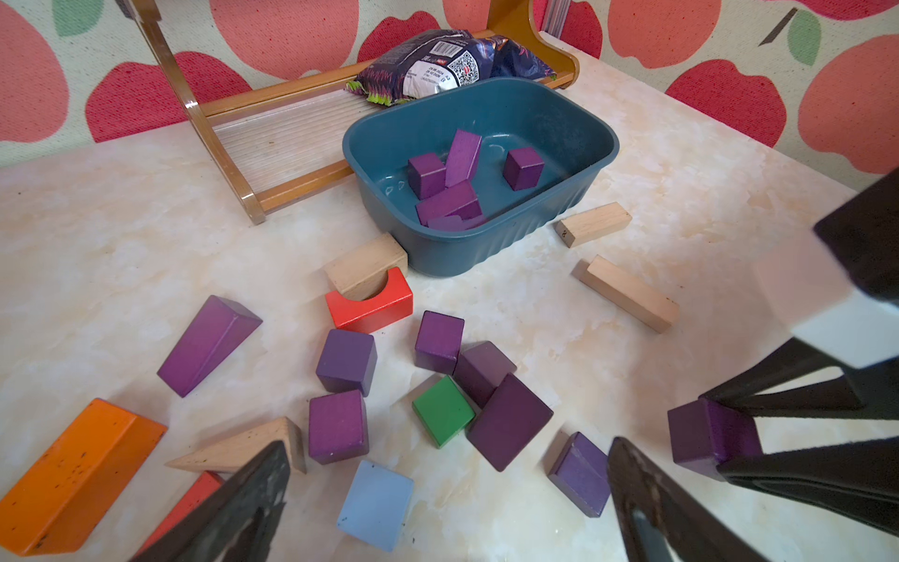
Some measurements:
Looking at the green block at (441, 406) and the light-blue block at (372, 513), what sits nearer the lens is the light-blue block.
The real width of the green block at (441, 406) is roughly twenty-nine millimetres.
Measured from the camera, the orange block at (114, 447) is one hundred sixty-four millimetres away.
